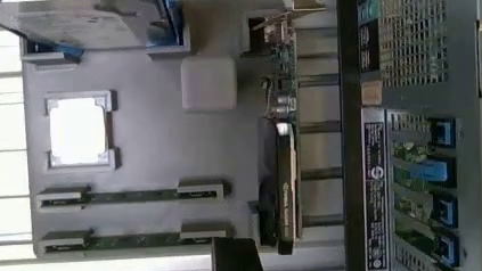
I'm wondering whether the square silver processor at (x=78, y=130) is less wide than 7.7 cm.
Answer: yes
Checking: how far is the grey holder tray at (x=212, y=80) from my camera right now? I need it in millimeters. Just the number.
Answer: 229
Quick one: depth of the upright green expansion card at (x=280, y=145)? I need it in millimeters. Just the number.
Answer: 294
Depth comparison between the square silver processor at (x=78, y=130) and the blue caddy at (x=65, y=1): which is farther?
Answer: square silver processor
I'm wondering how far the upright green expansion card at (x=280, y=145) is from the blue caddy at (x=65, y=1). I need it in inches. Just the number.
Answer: 6.2
